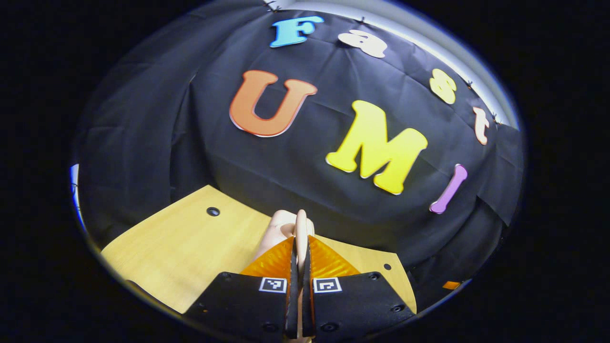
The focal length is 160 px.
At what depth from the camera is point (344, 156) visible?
493 mm

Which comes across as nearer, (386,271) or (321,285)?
(321,285)

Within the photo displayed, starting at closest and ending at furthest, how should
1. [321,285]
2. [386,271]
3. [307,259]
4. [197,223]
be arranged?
[321,285]
[307,259]
[197,223]
[386,271]

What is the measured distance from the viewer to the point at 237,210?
21.09 inches

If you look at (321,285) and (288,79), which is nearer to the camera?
(321,285)

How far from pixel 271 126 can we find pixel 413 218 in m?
0.720

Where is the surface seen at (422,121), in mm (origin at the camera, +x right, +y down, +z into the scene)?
(457, -228, 415)

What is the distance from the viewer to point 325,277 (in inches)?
2.58

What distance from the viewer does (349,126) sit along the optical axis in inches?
18.49

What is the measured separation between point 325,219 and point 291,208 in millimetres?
141

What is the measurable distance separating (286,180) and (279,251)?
44.2 cm

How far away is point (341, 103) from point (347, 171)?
0.272 metres

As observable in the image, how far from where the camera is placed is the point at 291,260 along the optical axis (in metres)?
0.088

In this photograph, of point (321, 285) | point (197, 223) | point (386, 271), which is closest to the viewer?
point (321, 285)

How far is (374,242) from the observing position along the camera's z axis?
578mm

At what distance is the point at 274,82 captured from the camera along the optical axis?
45.3 centimetres

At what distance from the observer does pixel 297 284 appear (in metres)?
0.061

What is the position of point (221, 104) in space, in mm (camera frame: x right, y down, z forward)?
(-326, -308, 474)

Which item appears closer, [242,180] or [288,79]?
[288,79]

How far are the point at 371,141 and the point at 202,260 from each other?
65.7 centimetres

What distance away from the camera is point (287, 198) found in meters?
0.560

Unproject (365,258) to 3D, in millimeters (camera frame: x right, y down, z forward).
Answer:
(265, 420, 521)

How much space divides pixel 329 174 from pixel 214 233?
445 millimetres
